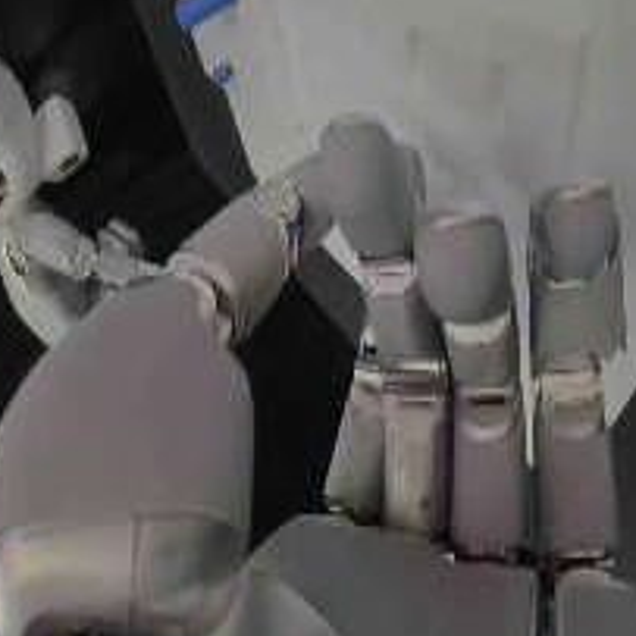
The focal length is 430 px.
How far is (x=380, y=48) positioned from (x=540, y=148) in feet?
0.245

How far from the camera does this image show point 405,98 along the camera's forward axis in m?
0.164

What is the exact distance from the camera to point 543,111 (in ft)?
0.364

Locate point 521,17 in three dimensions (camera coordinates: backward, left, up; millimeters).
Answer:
(-100, -58, 67)

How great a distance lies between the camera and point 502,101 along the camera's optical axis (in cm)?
12.2

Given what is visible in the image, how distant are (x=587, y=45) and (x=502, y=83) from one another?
0.031m

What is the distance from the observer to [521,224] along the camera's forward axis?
0.472 feet

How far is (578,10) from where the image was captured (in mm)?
86

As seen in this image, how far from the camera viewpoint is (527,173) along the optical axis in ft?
0.424

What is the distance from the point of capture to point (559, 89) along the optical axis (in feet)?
0.336

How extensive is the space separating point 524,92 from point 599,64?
2.6cm

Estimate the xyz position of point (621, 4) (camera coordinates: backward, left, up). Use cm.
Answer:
(-7.6, -7.3, 5.8)

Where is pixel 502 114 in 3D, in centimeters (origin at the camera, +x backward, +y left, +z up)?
(-12.5, -6.0, 5.2)

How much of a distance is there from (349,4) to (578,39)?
100 mm

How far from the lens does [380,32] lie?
0.154 m

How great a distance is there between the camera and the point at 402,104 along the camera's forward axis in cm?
16.8
